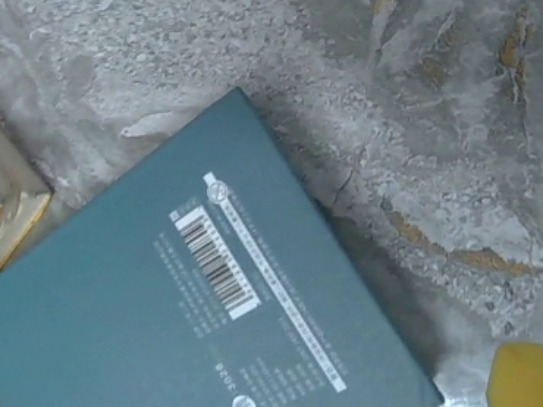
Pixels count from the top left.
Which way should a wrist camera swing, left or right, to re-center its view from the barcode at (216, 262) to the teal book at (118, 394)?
left
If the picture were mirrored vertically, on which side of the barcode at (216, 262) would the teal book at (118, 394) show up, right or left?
left
